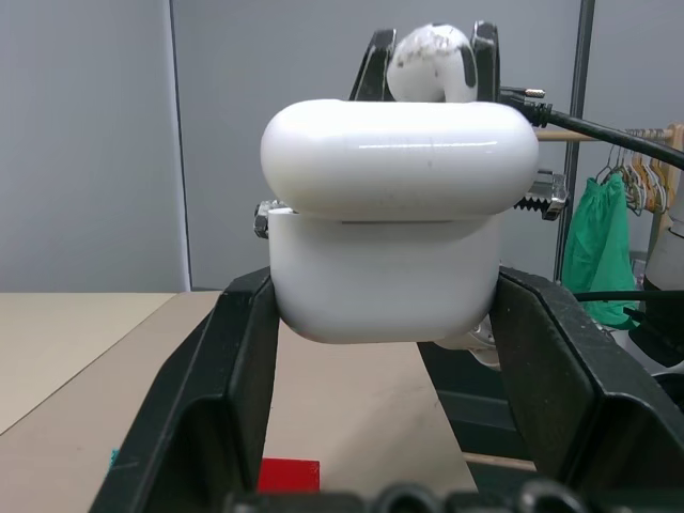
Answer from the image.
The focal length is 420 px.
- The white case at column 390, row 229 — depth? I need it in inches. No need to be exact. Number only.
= 3
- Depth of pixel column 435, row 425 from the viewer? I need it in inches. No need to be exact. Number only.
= 14
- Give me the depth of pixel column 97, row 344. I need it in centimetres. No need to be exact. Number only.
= 53
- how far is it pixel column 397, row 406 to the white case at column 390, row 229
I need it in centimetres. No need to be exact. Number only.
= 34
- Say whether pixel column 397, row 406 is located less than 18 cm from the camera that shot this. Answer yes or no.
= No.
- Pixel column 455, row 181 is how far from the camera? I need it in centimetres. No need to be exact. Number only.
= 7
